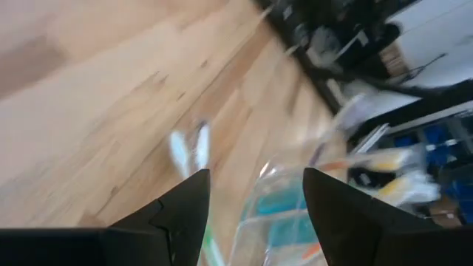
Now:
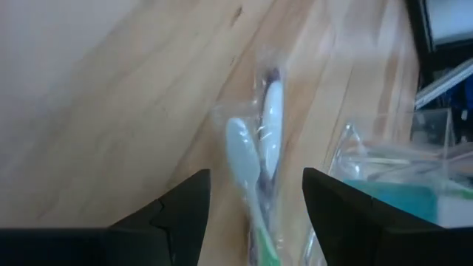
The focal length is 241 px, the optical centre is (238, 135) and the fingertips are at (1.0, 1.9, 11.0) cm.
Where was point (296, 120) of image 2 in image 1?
[222, 153]
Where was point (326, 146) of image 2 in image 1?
[249, 176]
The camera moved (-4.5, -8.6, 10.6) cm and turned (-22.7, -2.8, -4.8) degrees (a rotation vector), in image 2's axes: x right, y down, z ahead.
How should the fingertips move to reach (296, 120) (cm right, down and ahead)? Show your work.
Match in image 1: (222, 153)
Lens distortion: small
Corrected for the turn = (222, 153) rotated by (22.7, 2.8, 4.8) degrees = (236, 54)
Disparity in y = 54 - 120 = -66 px
Pixels from centre = 54 - 135 = -81 px
Depth = (focal length * move down - pixels from centre * move ahead) / disparity = (241 * (-8.6) - (-81) * 10.6) / (-66) = (-2072.6 - (-858.6)) / (-66) = -1214 / (-66) = 18.4 cm
Right of the camera = (x - centre x) * depth / focal length = (296 - 238) * 18.4 / 241 = 4.4 cm
Down from the camera = (y - centre y) * depth / focal length = (120 - 135) * 18.4 / 241 = -1.1 cm
From the fingertips = (right, down, depth) - fingertips = (4.4, -1.1, 18.4) - (1.0, 1.9, 11.0) = (3.4, -3.0, 7.4) cm
Is that point where the fingertips would close? no
